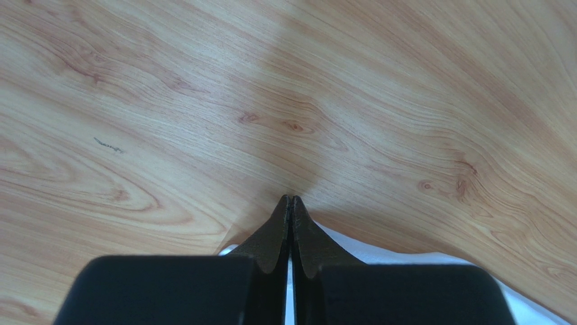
Is pixel x=476, y=138 nearer the camera than pixel x=497, y=244, or is it the reverse? Pixel x=476, y=138.
depth of pixel x=316, y=200
Spell it out. One hundred fifty-three millimetres.
Has pixel x=62, y=191 got more than 60 millimetres of space between it and the camera? Answer yes or no. Yes.
Is pixel x=273, y=132 at less than 72 millimetres from the camera? Answer yes or no. No.
How far does the camera sit from pixel x=524, y=100? Spell it out. One hundred thirty-two millimetres.
Quick one: depth of pixel x=217, y=30? Spell it out. One hundred fifteen millimetres.
Tell me how far it is between pixel x=316, y=200 and pixel x=273, y=132. Spell it out. Forty-three millimetres.
